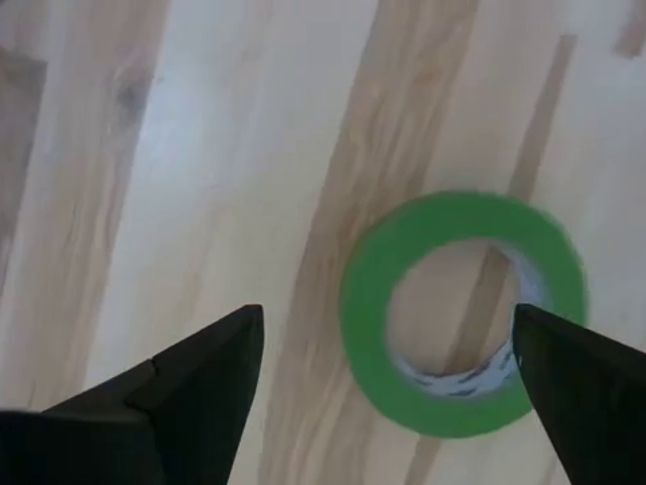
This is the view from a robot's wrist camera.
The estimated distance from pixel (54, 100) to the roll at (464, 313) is 0.228 meters.
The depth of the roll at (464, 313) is 0.225 meters.
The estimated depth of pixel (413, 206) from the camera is 0.207 meters.
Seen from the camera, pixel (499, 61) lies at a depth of 0.222 meters.
